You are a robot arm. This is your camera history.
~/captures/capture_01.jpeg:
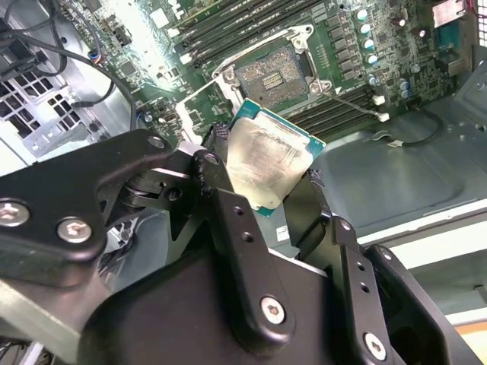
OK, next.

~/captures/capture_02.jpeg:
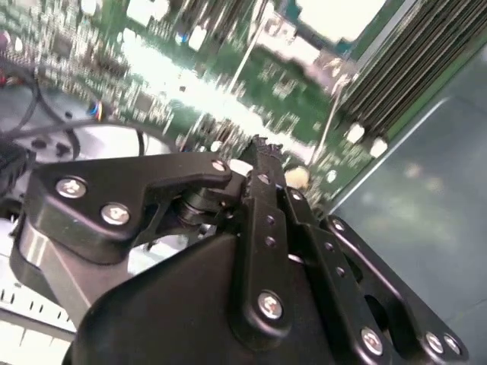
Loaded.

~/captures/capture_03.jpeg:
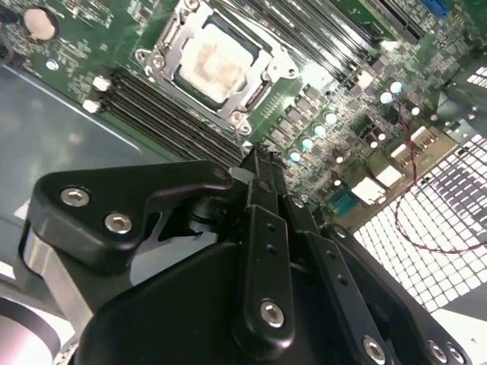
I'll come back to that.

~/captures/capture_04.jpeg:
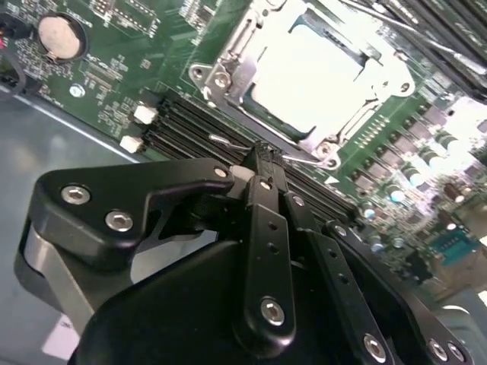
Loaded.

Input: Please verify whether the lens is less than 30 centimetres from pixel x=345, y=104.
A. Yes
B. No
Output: A.
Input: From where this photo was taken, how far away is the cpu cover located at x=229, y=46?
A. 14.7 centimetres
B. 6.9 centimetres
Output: A.
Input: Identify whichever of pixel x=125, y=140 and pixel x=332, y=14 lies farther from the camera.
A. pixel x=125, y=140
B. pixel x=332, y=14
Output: A.
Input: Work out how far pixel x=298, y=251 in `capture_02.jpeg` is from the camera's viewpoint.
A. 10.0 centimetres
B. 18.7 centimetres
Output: A.
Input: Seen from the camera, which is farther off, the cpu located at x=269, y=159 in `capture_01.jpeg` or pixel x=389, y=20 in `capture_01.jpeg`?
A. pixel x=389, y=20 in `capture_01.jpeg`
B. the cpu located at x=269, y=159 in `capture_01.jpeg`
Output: A.
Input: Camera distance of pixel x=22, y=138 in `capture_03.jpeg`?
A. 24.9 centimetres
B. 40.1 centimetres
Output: A.
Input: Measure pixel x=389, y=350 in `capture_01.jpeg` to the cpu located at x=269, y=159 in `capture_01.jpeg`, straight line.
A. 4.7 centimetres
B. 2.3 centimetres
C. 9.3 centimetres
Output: C.
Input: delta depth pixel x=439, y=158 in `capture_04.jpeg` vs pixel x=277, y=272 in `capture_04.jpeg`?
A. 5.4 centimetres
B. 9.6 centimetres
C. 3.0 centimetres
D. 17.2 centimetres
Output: B.
